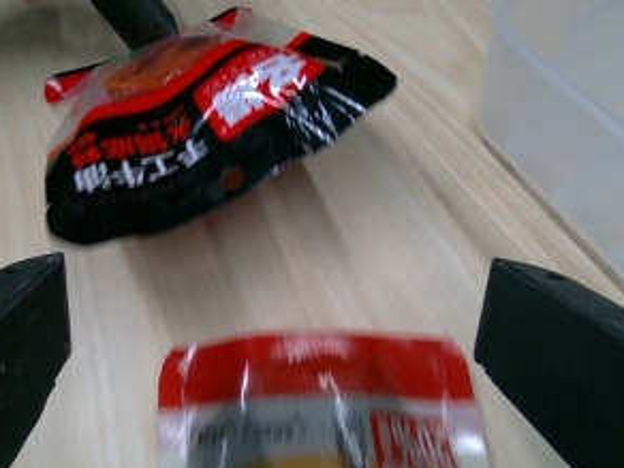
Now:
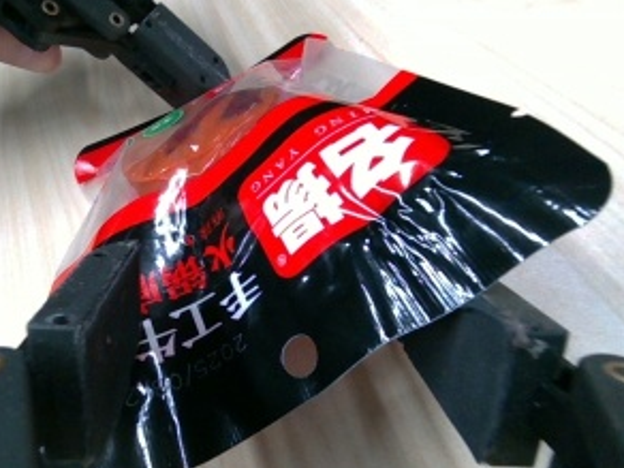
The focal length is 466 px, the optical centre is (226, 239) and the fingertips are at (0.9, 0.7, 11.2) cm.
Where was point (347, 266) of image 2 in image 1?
[266, 130]
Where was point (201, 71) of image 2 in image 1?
[157, 22]
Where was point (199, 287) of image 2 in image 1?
[162, 148]
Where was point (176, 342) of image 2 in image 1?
[144, 175]
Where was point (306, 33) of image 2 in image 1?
[237, 6]
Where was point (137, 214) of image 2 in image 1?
[114, 109]
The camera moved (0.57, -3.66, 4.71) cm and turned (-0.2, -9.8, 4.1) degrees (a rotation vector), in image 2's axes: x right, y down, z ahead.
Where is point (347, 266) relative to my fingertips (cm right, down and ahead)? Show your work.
Same point in image 1: (266, 130)
Lens distortion: small
Without the rotation = (266, 130) rotated by (0.2, 9.8, -4.1) degrees = (340, 120)
Parallax in y = 120 - 266 = -146 px
Pixels from centre = 120 - 239 = -119 px
Depth = (focal length * move down - pixels from centre * move ahead) / parallax = (466 * (-3.66) - (-119) * 4.71) / (-146) = (-1705.56 - (-560.49)) / (-146) = -1145.07 / (-146) = 7.8 cm
Right of the camera = (x - centre x) * depth / focal length = (347 - 226) * 7.8 / 466 = 2.0 cm
Down from the camera = (y - centre y) * depth / focal length = (266 - 239) * 7.8 / 466 = 0.5 cm
Offset = (right, down, depth) - fingertips = (2.0, 0.5, 7.8) - (0.9, 0.7, 11.2) = (1.1, -0.2, -3.4) cm
Would closing now pinch that exact spot? maybe
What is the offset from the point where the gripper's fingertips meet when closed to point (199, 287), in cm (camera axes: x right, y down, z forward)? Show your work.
Same point in image 1: (162, 148)
Lens distortion: small
Without the rotation = (162, 148) rotated by (0.2, 9.8, -4.1) degrees = (236, 149)
Parallax in y = 149 - 287 = -138 px
Pixels from centre = 149 - 239 = -90 px
Depth = (focal length * move down - pixels from centre * move ahead) / parallax = (466 * (-3.66) - (-90) * 4.71) / (-138) = (-1705.56 - (-423.9)) / (-138) = -1281.66 / (-138) = 9.3 cm
Right of the camera = (x - centre x) * depth / focal length = (199 - 226) * 9.3 / 466 = -0.5 cm
Down from the camera = (y - centre y) * depth / focal length = (287 - 239) * 9.3 / 466 = 1.0 cm
Offset = (right, down, depth) - fingertips = (-0.5, 1.0, 9.3) - (0.9, 0.7, 11.2) = (-1.4, 0.3, -1.9) cm
Would closing now pinch that exact spot? yes
